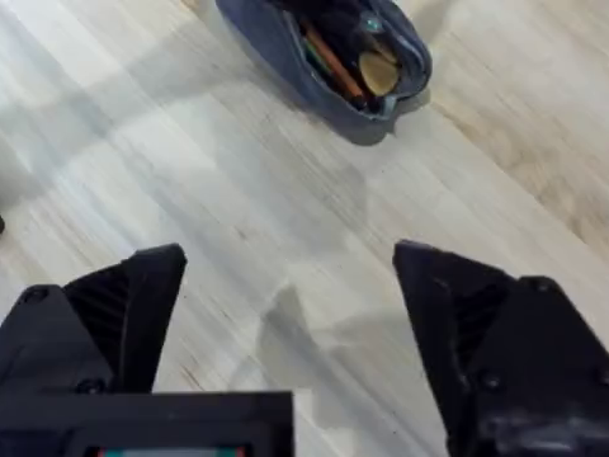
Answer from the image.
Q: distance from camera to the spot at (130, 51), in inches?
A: 18.6 inches
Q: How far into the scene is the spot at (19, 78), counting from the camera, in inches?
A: 18.9 inches
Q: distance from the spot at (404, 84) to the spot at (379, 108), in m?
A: 0.033 meters
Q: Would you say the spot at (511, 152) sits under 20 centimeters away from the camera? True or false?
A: False
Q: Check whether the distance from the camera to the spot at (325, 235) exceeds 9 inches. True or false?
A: True
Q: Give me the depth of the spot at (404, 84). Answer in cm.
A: 41.8 centimeters
